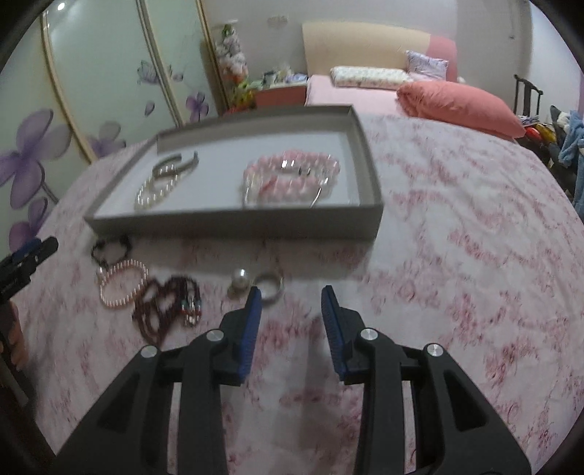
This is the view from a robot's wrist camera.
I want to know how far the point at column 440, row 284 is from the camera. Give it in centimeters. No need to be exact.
13 centimeters
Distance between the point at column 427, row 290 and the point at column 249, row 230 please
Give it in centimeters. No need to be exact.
13 centimeters
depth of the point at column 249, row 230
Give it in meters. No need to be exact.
0.16 meters
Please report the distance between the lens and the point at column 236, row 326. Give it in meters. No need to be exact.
0.08 meters
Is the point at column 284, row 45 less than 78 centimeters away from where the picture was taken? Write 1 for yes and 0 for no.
0
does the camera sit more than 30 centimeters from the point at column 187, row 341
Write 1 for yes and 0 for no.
0
